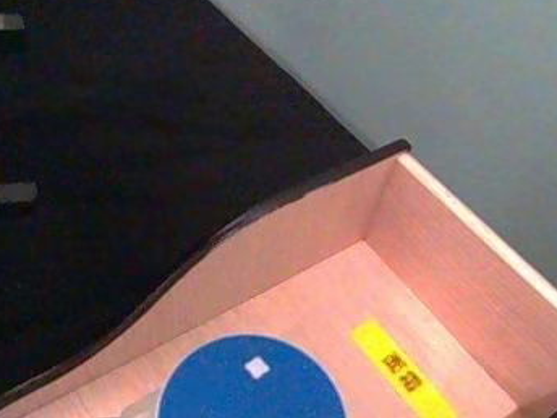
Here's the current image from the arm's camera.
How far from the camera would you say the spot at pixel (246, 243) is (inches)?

Approximately 9 inches.

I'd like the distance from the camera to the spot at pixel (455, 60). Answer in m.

Approximately 0.37 meters.

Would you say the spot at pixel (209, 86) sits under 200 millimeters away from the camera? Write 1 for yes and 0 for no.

0

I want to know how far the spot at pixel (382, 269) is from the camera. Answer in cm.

Approximately 28 centimeters.

